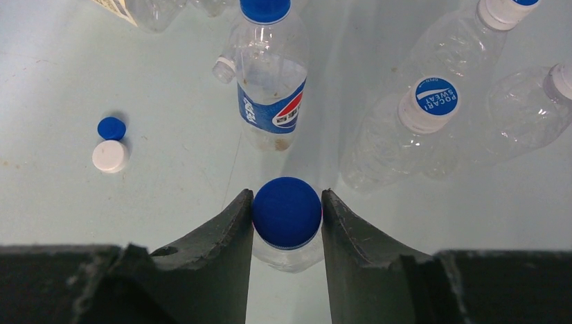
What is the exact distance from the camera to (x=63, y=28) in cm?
42.1

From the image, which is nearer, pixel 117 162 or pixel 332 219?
pixel 332 219

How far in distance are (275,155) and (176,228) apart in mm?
148

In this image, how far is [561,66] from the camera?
7.66 inches

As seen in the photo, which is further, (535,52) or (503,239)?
(535,52)

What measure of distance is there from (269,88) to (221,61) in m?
0.169

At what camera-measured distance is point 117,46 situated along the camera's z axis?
16.40 inches

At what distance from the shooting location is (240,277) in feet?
0.353

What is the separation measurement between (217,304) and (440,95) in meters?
0.162

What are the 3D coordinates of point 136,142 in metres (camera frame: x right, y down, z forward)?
(-0.191, -0.025, 0.380)

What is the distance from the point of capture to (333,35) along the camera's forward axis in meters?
0.433

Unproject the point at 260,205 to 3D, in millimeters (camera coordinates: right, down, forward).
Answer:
(-11, 18, 129)

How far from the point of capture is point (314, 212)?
0.128 m

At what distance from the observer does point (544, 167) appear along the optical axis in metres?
0.385

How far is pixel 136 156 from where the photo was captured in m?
0.375

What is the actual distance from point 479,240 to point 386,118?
256 mm

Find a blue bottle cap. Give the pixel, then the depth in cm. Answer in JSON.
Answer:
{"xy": [287, 211], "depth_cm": 12.8}

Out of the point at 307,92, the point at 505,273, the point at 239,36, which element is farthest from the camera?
the point at 307,92
